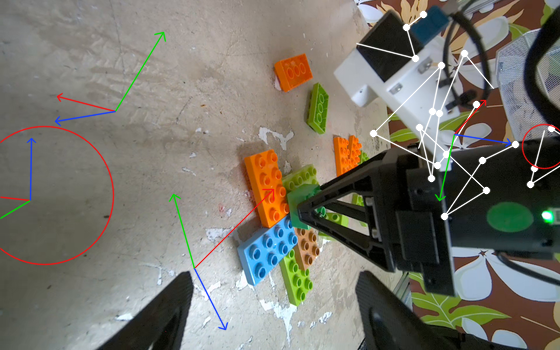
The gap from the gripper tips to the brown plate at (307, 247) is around 13.3 centimeters.
